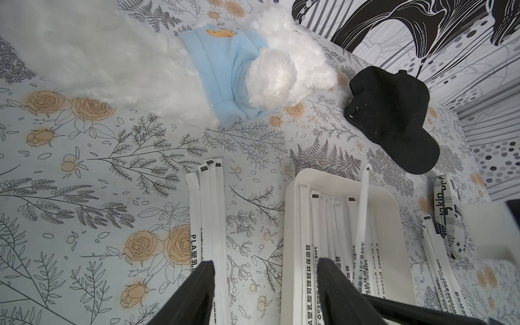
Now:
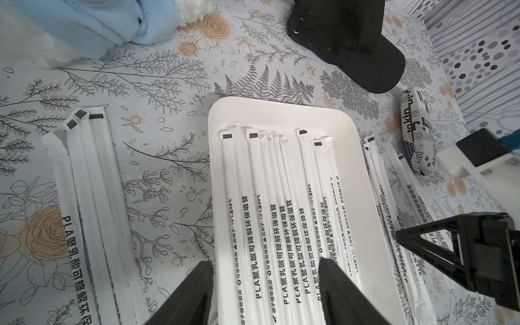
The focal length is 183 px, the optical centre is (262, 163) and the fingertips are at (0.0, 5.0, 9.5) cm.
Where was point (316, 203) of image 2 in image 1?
[359, 264]
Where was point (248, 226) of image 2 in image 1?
[309, 271]
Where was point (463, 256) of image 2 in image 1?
out of view
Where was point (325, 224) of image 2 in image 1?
[366, 285]
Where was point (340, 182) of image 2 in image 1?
[379, 249]
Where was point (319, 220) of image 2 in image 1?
[361, 280]
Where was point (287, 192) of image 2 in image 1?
[337, 249]
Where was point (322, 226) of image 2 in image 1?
[363, 286]
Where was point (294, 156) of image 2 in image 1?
[344, 219]
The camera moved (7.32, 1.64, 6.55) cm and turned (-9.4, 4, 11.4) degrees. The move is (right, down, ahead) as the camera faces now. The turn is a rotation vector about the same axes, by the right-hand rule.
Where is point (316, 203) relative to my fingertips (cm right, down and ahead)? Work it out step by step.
In image 1: (359, 264)
Lens distortion: small
Corrected for the turn = (359, 264) rotated by (9.4, -4, -11.4) degrees = (351, 208)
Parallax in x = 351 - 316 = 35 px
Pixels from centre = 351 - 262 = 89 px
Depth = (focal length * move right - pixels from centre * move ahead) / parallax = (183 * 7.32 - 89 * 6.55) / 35 = (1339.56 - 582.95) / 35 = 756.61 / 35 = 21.6 cm
Right of the camera ~ 6.3 cm
Down from the camera ~ 4.4 cm
Offset = (right, down, depth) - fingertips = (6.3, 4.4, 21.6) - (0.0, 5.0, 9.5) = (6.3, -0.6, 12.1) cm
Between the fingers? no
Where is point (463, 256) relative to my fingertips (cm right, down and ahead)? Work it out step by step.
In image 1: out of view, so can't triangulate
Depth ~ 17.9 cm
Right of the camera ~ 19.7 cm
Down from the camera ~ 8.5 cm
Offset = (right, down, depth) - fingertips = (19.7, 8.5, 17.9) - (0.0, 5.0, 9.5) = (19.7, 3.5, 8.4) cm
Between the fingers? no
